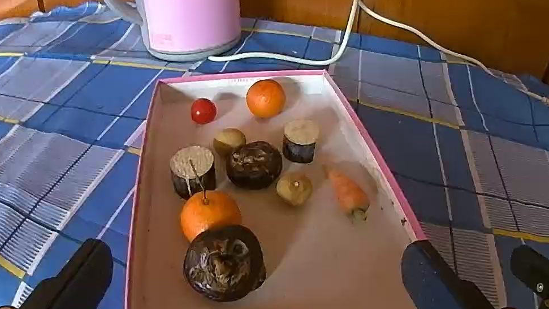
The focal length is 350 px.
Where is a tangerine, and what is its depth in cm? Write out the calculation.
Position in the image: (266, 98)
Edges: (247, 105), (284, 92)
Apparent size = sqrt((284 - 247)^2 + (105 - 92)^2) = 39 px
True size: about 3.9 cm
Distance from the camera = focal length * true size / apparent size = 350 * 3.9 / 39 = 35.0 cm
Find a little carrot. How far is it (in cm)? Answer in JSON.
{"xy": [351, 197], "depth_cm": 25.0}
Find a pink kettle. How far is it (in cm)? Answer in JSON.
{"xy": [185, 13], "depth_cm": 42.1}
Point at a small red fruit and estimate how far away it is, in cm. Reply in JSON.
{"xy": [203, 110], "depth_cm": 33.5}
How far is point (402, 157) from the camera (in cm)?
32.2
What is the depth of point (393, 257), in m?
0.225
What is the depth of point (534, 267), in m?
0.125
